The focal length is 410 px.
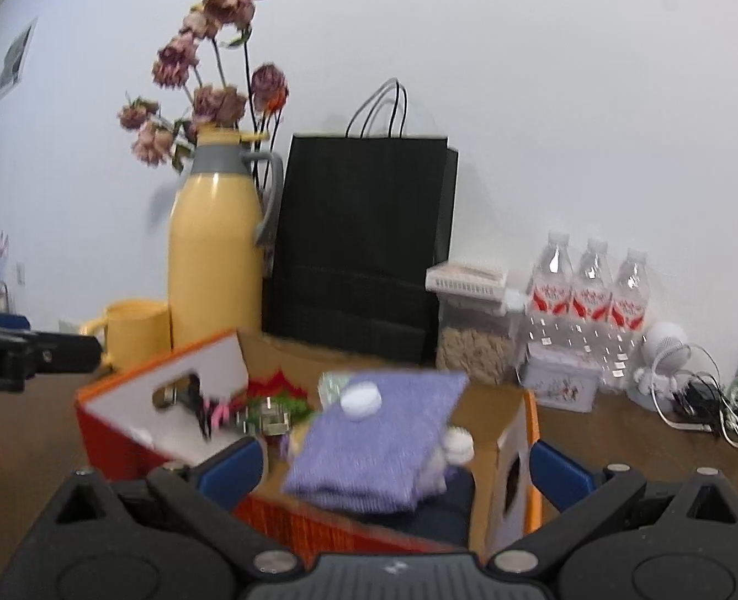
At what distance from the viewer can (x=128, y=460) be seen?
0.755 feet

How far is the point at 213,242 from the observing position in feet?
1.637

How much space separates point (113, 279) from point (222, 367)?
2.521 feet

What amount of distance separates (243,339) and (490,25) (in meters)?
0.621

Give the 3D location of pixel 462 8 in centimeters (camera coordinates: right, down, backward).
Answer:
(14.7, -51.1, -56.4)

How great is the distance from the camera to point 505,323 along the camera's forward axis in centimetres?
50.4

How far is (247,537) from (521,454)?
27.2 centimetres

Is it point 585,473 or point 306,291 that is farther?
point 306,291

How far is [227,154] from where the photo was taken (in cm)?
50.2

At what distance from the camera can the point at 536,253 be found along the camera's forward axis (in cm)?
60.1

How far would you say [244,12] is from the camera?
411mm

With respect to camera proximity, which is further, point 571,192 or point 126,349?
point 571,192

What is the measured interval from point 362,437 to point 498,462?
0.168 metres

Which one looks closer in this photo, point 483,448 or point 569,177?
point 483,448

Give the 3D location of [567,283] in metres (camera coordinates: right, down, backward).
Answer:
(0.291, -0.030, -0.556)

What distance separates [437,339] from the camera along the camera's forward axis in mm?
583

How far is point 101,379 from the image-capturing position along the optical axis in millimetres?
439
